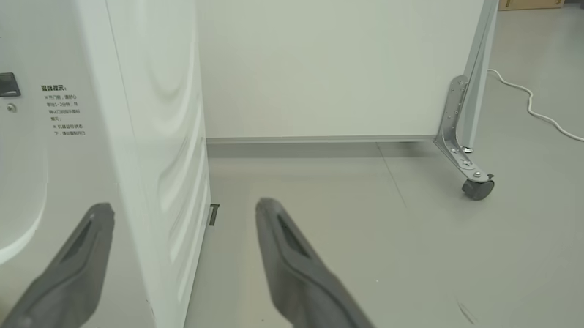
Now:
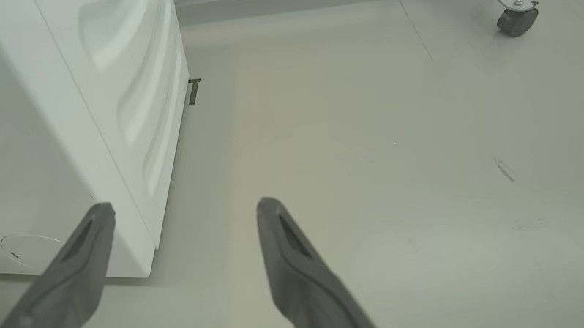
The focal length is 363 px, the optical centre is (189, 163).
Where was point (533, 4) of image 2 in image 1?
[489, 177]
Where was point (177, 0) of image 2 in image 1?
[208, 141]
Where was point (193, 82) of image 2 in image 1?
[214, 206]
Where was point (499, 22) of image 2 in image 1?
[463, 187]
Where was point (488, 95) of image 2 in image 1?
[453, 249]
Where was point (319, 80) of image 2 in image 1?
[317, 219]
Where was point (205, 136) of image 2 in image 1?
[222, 255]
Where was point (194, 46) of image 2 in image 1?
[217, 176]
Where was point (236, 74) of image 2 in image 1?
[249, 204]
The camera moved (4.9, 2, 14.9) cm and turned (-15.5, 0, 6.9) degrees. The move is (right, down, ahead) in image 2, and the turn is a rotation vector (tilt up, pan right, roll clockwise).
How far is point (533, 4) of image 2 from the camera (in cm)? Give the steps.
Match in image 1: (489, 177)
Lens distortion: too large to triangulate
Estimated depth ≈ 60.0 cm
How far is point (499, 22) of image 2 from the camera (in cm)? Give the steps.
Match in image 1: (463, 187)
Lens distortion: too large to triangulate
Estimated depth ≈ 63.9 cm
